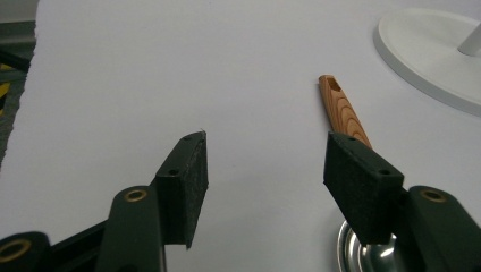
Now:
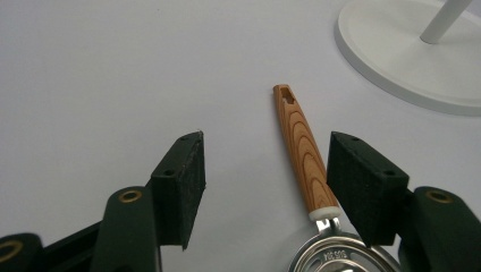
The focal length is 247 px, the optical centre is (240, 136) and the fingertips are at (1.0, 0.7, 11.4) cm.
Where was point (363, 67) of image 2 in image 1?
[403, 69]
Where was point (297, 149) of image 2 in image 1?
[346, 128]
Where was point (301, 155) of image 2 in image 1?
[349, 134]
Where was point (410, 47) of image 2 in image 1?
[447, 56]
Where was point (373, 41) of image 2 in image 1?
[412, 48]
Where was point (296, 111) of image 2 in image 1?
[343, 98]
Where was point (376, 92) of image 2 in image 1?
[414, 93]
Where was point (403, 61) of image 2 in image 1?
[441, 68]
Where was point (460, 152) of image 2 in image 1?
out of view
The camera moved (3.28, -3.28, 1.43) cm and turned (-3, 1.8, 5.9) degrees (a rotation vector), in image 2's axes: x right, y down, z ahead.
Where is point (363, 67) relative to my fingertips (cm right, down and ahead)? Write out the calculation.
In image 1: (403, 69)
Lens distortion: small
Corrected for the turn = (403, 69) rotated by (3, -1.8, -5.9) degrees = (386, 40)
Parallax in y = 40 - 67 = -27 px
Pixels from centre = 40 - 136 = -96 px
Depth = (focal length × move down - pixels from centre × move ahead) / parallax = (247 × (-3.28) - (-96) × 1.43) / (-27) = (-810.16 - (-137.28)) / (-27) = -672.88 / (-27) = 24.9 cm
Right of the camera = (x - centre x) × depth / focal length = (363 - 240) × 24.9 / 247 = 12.4 cm
Down from the camera = (y - centre y) × depth / focal length = (67 - 136) × 24.9 / 247 = -7.0 cm
From the fingertips = (right, down, depth) - fingertips = (12.4, -7.0, 24.9) - (1.0, 0.7, 11.4) = (11.4, -7.7, 13.5) cm
Would the fingertips close on that exact spot? no
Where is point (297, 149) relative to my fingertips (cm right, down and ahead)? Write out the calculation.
In image 1: (346, 128)
Lens distortion: small
Corrected for the turn = (346, 128) rotated by (3, -1.8, -5.9) degrees = (335, 105)
Parallax in y = 105 - 149 = -44 px
Pixels from centre = 105 - 136 = -31 px
Depth = (focal length × move down - pixels from centre × move ahead) / parallax = (247 × (-3.28) - (-31) × 1.43) / (-44) = (-810.16 - (-44.33)) / (-44) = -765.83 / (-44) = 17.4 cm
Right of the camera = (x - centre x) × depth / focal length = (297 - 240) × 17.4 / 247 = 4.0 cm
Down from the camera = (y - centre y) × depth / focal length = (149 - 136) × 17.4 / 247 = 0.9 cm
From the fingertips = (right, down, depth) - fingertips = (4.0, 0.9, 17.4) - (1.0, 0.7, 11.4) = (3.0, 0.2, 6.0) cm
Would the fingertips close on that exact spot? no
